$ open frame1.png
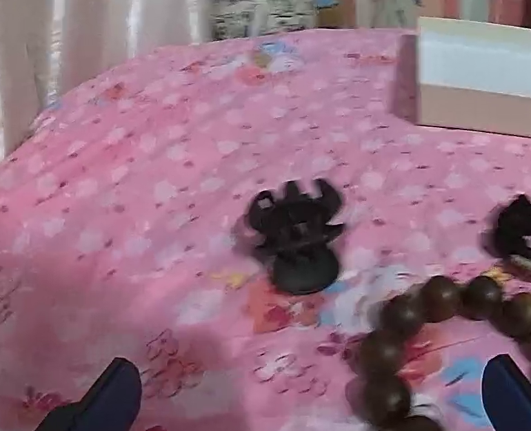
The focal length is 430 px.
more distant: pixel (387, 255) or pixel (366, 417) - pixel (387, 255)
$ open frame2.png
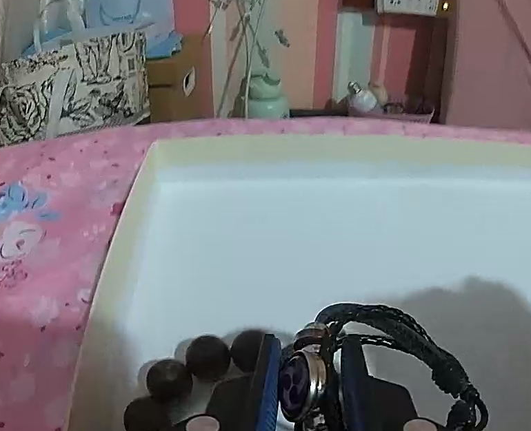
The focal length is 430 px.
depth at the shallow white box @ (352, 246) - 23.4 centimetres
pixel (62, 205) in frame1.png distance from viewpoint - 25.6 centimetres
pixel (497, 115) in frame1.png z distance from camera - 27.0 centimetres
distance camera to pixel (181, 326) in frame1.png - 18.0 centimetres
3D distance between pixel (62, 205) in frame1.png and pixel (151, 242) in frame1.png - 7.9 centimetres
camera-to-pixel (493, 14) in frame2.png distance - 74.7 centimetres
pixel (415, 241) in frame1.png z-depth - 20.1 centimetres
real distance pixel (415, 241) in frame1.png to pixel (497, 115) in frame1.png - 14.4 centimetres
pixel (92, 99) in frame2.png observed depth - 55.0 centimetres
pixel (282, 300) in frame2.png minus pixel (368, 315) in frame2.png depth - 7.9 centimetres
